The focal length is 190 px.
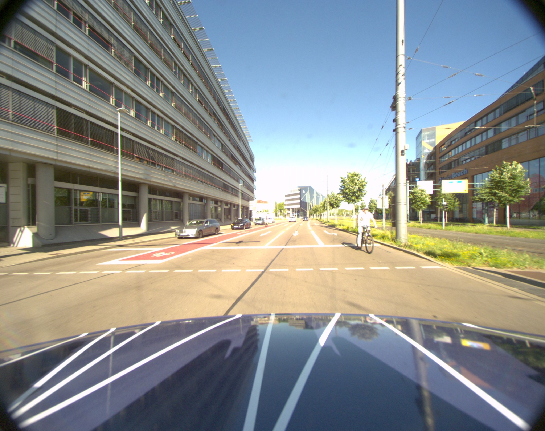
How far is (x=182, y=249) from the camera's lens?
10389mm

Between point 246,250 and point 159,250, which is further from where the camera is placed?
point 159,250

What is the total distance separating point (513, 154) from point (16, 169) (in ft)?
197

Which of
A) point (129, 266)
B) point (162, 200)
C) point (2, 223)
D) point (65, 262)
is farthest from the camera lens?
point (162, 200)

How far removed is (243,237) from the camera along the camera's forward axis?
50.8ft

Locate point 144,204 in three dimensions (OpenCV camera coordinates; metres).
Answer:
(-10.63, -1.08, 15.73)

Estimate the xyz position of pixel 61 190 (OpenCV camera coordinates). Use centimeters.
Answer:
(-1220, -158, 1102)

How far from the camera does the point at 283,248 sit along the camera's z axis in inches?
391

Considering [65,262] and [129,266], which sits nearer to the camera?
[129,266]

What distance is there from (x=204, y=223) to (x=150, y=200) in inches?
239

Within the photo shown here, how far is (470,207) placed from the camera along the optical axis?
43160 mm

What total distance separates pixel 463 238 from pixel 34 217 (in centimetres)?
2709

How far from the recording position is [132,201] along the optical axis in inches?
623

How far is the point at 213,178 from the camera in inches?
1094

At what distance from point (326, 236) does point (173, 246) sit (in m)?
10.8

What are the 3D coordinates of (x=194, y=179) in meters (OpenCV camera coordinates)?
(-9.32, -4.49, 22.48)

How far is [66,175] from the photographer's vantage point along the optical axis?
11289 mm

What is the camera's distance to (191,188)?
2174cm

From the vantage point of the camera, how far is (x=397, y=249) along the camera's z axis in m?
8.55

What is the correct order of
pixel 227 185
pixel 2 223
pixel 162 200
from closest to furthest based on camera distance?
pixel 2 223
pixel 162 200
pixel 227 185

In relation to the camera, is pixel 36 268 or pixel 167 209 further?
pixel 167 209

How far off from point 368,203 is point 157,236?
5034 centimetres

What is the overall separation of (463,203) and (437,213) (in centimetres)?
1443
